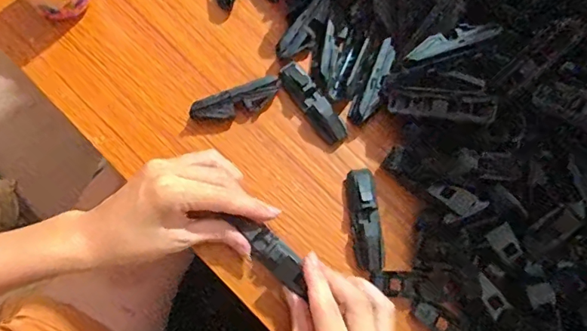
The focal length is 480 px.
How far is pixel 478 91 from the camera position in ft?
1.116

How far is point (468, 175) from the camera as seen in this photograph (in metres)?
0.335

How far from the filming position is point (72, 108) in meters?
0.384

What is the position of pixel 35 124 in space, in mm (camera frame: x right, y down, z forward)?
(-557, -89, 1031)

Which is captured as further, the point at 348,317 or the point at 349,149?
the point at 349,149

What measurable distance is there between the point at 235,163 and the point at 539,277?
22.8 cm

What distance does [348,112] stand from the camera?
0.382m

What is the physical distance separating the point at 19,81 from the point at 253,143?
90.1 centimetres

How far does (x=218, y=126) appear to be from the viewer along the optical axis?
37.7 centimetres

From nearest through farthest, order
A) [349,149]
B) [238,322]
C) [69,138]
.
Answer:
[349,149] < [238,322] < [69,138]

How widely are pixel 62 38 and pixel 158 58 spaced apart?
82 millimetres

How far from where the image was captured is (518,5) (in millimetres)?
331

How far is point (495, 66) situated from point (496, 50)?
1.1 cm

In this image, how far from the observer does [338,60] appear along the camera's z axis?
0.378 m

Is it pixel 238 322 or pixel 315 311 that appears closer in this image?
pixel 315 311

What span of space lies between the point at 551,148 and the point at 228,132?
0.758ft

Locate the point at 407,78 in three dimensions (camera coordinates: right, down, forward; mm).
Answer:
(84, -64, 353)

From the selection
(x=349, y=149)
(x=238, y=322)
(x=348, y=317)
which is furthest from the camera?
(x=238, y=322)

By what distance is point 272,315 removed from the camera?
34.2 cm

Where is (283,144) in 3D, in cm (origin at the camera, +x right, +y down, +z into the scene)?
(-0.8, -1.6, 37.8)

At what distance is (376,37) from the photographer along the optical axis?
1.255ft

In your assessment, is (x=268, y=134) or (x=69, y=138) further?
(x=69, y=138)

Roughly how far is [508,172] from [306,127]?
150 millimetres
